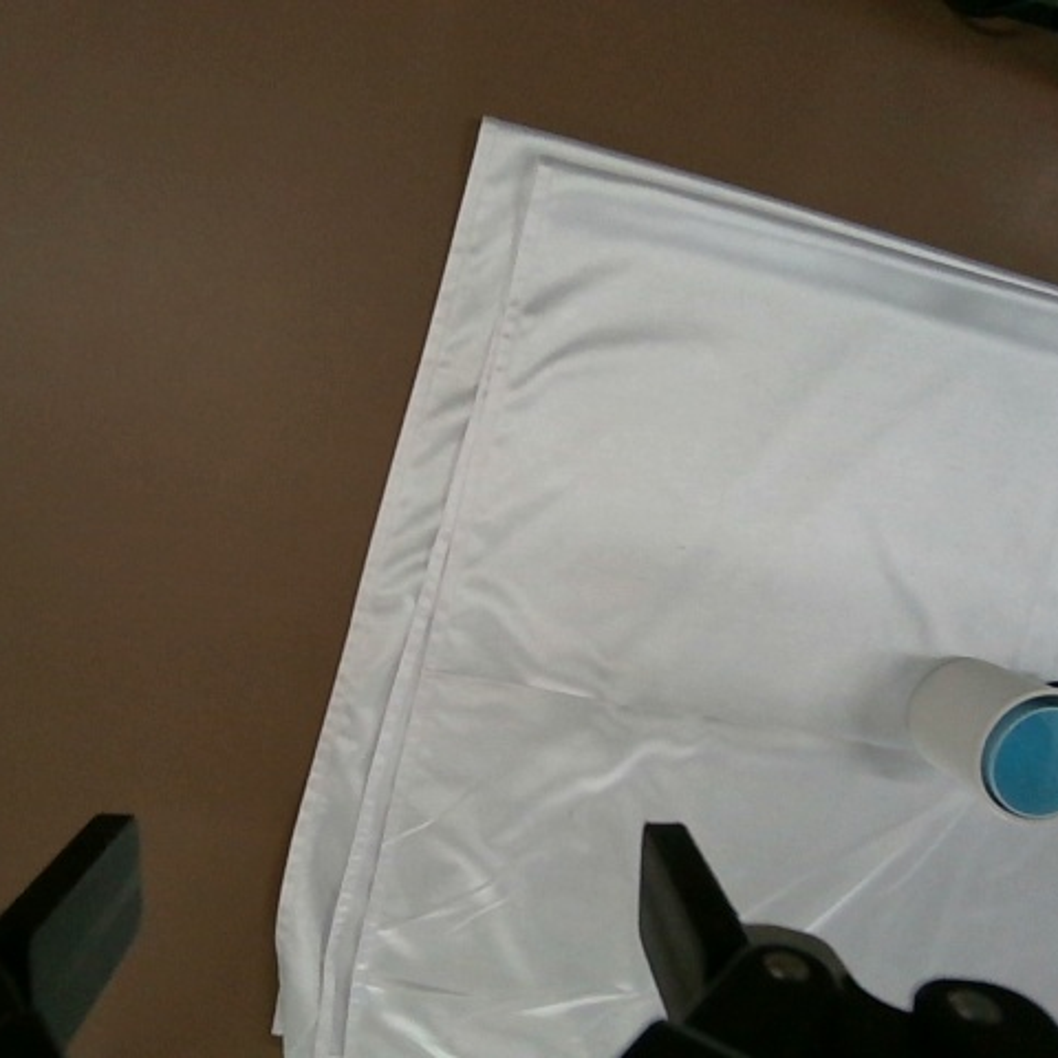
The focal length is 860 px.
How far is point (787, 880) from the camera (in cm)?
64.8
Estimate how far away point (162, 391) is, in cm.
57.3
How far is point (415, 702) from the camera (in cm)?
61.1
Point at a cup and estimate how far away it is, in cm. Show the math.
Pixel: (1023, 739)
Endpoints: (993, 803), (1023, 676)
Size in the image = sqrt((1023 - 993)^2 + (803 - 676)^2) = 130 px
True size: about 8.8 cm
Depth = focal length * true size / size in the image = 860 * 8.8 / 130 = 58.2 cm
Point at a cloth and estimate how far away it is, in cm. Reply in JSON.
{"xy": [743, 457], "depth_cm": 60.1}
